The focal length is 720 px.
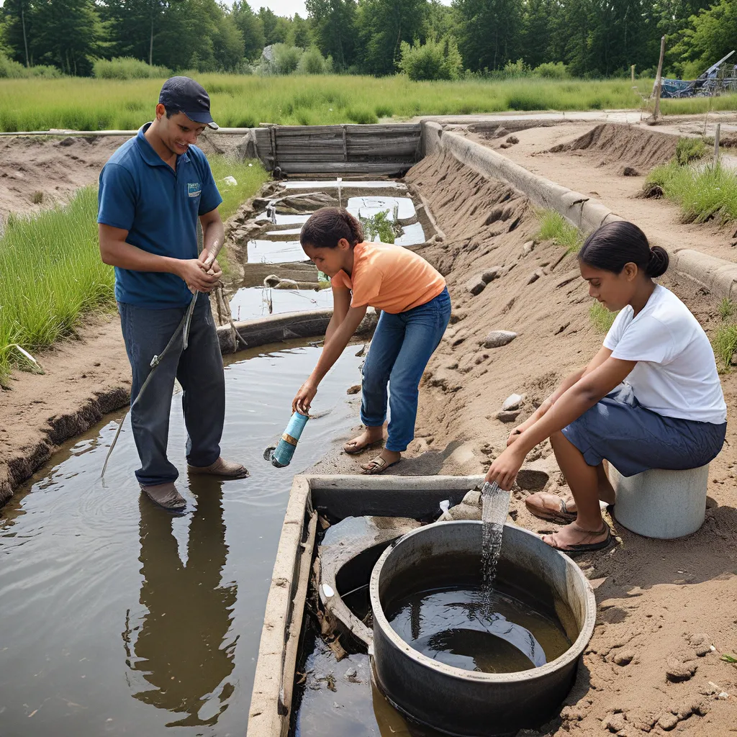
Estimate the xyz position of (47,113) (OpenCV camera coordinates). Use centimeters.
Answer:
(-731, -582, 1636)

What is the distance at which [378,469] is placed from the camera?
3.73 meters

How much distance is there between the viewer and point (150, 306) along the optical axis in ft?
11.0

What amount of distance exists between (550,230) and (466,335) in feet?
3.87

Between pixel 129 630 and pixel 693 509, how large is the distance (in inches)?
85.9

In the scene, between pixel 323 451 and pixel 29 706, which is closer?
pixel 29 706

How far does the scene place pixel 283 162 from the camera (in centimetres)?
1605

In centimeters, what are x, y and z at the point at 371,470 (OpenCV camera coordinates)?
(1, 53, 373)

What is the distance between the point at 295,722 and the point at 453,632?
0.67m

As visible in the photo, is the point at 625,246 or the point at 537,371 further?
the point at 537,371

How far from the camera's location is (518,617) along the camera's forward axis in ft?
8.78

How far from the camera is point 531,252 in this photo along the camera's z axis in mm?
5949

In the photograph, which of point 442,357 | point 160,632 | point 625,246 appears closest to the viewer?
point 625,246

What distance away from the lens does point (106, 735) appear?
2357mm

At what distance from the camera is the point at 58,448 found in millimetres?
4250

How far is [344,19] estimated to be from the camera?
56719 millimetres

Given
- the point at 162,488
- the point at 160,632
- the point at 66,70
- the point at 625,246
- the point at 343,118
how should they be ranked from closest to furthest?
the point at 625,246 → the point at 160,632 → the point at 162,488 → the point at 343,118 → the point at 66,70

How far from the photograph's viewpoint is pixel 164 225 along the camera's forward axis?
3299 mm

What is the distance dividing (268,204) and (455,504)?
9491 millimetres

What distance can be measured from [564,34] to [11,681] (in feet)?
167

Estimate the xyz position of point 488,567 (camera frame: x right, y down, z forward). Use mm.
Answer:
(448, 745, 2686)

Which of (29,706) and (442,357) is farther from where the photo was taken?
(442,357)

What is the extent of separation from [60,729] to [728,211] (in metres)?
5.11
